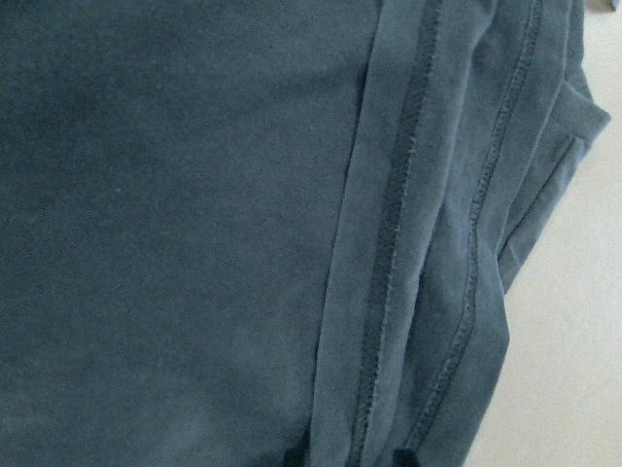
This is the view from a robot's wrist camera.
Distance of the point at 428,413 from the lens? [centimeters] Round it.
17 centimeters
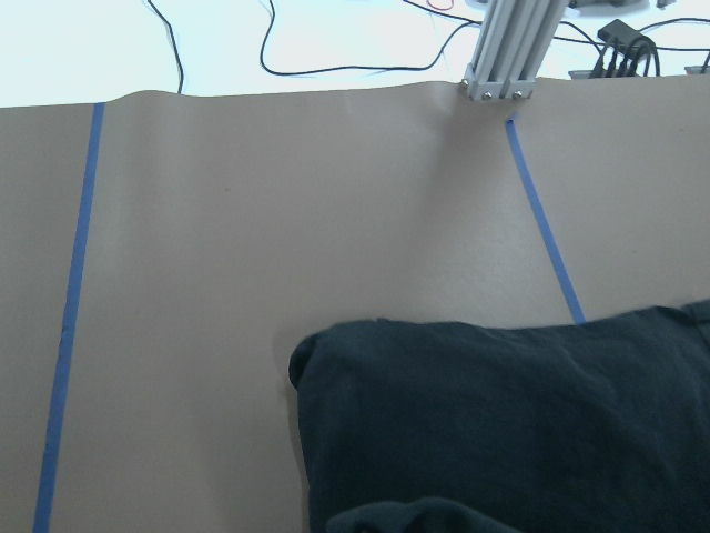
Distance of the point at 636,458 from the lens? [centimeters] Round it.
36 centimeters
